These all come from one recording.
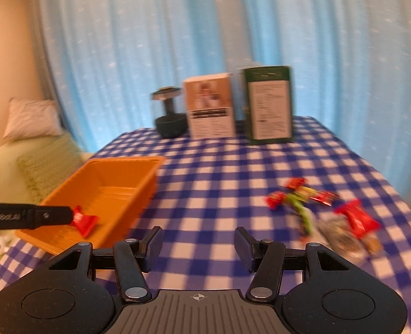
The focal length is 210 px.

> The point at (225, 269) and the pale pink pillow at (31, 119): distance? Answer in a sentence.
The point at (225, 269) and the pale pink pillow at (31, 119) are 58 inches apart.
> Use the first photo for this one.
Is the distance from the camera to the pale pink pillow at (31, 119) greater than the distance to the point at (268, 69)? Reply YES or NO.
YES.
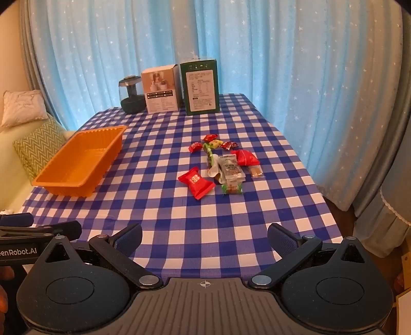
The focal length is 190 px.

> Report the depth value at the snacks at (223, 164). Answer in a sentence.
The range from the camera to the snacks at (223, 164) is 16 inches.
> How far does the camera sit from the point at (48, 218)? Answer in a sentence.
Seen from the camera, the point at (48, 218) lies at a depth of 14 inches.
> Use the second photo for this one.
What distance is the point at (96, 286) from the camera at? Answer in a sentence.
The point at (96, 286) sits 2 inches from the camera.
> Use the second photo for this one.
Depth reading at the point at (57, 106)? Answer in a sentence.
Along the camera's viewing axis, the point at (57, 106) is 46 inches out.
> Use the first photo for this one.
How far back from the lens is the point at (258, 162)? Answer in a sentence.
Along the camera's viewing axis, the point at (258, 162) is 18 inches out.
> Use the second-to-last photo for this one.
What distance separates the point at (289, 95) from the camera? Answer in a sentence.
From where the picture was taken, the point at (289, 95) is about 19 inches away.
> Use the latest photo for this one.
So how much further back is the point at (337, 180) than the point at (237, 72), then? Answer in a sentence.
Relative to the camera, the point at (337, 180) is deeper than the point at (237, 72) by 12 inches.
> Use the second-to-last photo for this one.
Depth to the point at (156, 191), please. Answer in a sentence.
The scene depth at the point at (156, 191) is 17 inches.
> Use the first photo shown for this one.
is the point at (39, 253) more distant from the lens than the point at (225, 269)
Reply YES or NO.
YES.
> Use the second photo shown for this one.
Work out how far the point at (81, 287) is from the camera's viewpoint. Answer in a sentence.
In camera coordinates, the point at (81, 287) has a depth of 2 inches.
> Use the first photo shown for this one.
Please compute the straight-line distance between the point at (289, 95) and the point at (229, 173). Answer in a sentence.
The point at (289, 95) and the point at (229, 173) are 10 inches apart.
